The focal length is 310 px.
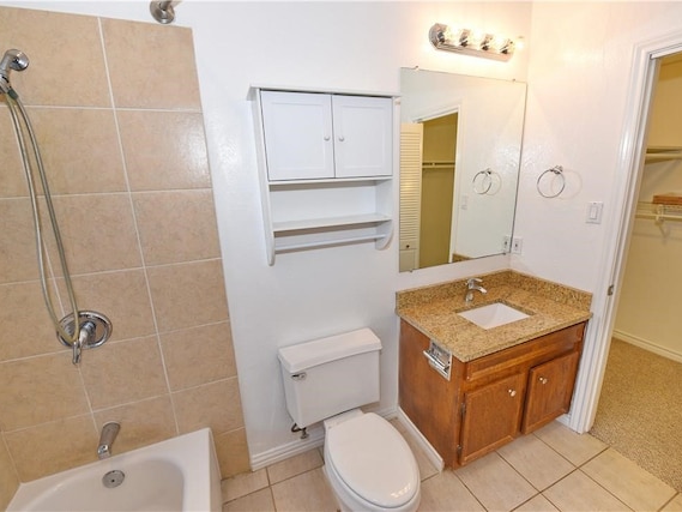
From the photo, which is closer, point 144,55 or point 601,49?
point 144,55

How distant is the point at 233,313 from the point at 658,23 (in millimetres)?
2170

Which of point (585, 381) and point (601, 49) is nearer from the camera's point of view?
point (601, 49)

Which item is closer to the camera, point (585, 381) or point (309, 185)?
point (309, 185)

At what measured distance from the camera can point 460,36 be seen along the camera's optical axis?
60.3 inches

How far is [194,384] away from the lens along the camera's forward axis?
4.64 ft

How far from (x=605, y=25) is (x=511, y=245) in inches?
45.4

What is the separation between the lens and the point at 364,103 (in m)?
1.29

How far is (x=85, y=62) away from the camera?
1038 mm

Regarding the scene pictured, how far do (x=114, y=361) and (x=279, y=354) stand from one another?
2.20ft

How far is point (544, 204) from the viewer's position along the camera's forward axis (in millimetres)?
1789

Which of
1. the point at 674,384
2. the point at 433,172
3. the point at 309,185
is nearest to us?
the point at 309,185

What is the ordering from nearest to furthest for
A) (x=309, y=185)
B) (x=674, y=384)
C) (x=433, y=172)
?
(x=309, y=185), (x=433, y=172), (x=674, y=384)

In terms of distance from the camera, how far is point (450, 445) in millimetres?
1503

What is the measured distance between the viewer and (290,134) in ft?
3.98

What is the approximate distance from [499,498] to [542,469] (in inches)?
12.6

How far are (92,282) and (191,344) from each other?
0.45 m

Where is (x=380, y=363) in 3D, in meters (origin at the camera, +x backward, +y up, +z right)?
(-1.84, -0.64, 0.24)

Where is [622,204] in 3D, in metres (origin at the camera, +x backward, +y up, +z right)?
(-1.45, 0.24, 1.32)

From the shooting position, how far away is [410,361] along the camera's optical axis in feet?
5.69

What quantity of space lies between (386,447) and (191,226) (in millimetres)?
1214

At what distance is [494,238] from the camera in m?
1.96

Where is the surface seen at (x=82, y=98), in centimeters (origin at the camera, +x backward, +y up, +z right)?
(-106, 53, -87)
